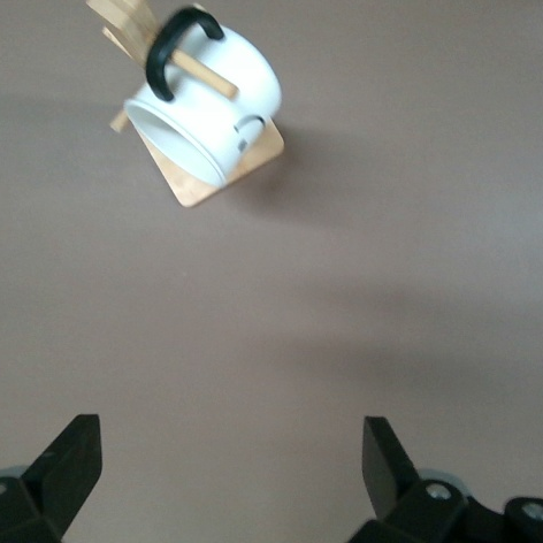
Q1. Suppose you drive the end effector forward by 3 inches. Would you still come up short of the white cup at <204, 129>?
A1. yes

Q2. Vertically, in the tool's frame, how far is it from the tool tip's line to the black handle at <189, 16>? Measure in inches.
A2. up: 8.3 inches

Q3. need to line the fingers up with the black handle at <189, 16>, which way, left or right?
A3. left

Q4. Where do I need to move, side to side and up and down, to be pointing at the white cup at <204, 129>? Measure in inches.
A4. left: 1.1 inches and up: 5.8 inches

